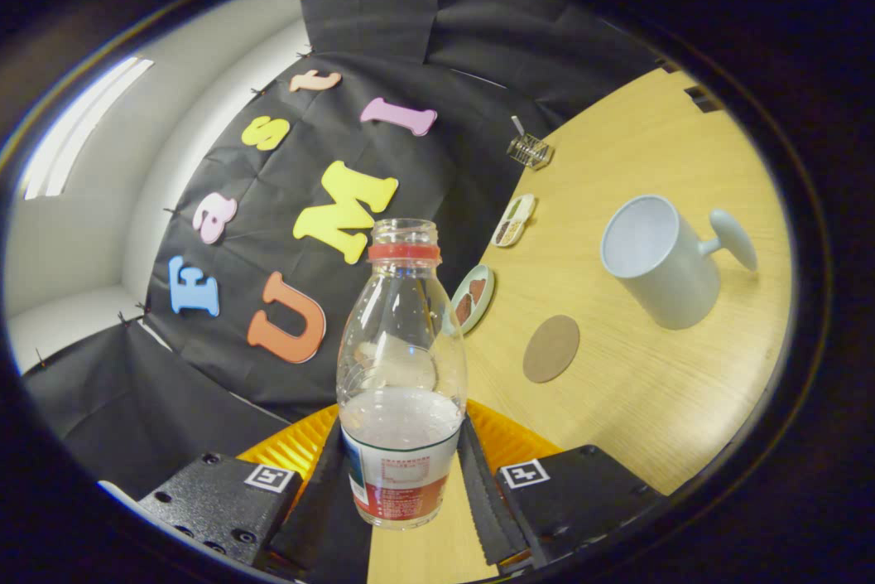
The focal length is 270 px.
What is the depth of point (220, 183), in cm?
87.7
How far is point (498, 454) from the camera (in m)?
0.083
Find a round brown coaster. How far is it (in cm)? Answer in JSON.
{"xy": [557, 335], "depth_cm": 29.7}
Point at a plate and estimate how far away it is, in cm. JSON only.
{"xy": [479, 273], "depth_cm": 64.1}
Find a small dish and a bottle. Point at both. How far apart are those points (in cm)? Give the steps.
Small dish: pixel (520, 207), depth ≈ 58.5 cm
Bottle: pixel (402, 364), depth ≈ 9.6 cm
Gap across the image ≈ 41.1 cm
Depth gap = 58.5 - 9.6 = 48.9 cm
Total distance = √(gap across the image² + depth gap²) = √(41.1² + 48.9²) = 63.9 cm
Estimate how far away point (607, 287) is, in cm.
24.6
